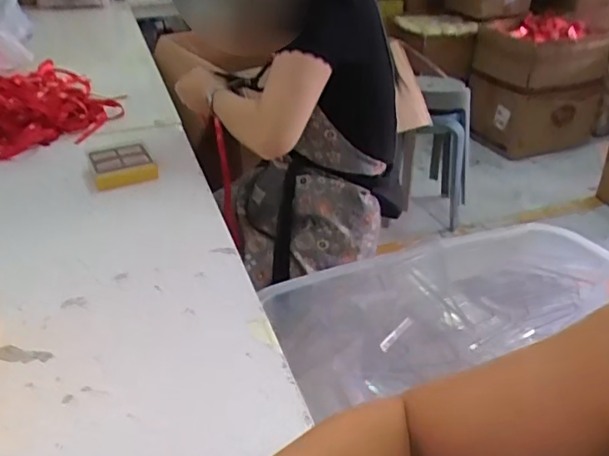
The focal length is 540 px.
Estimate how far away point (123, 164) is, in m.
0.890
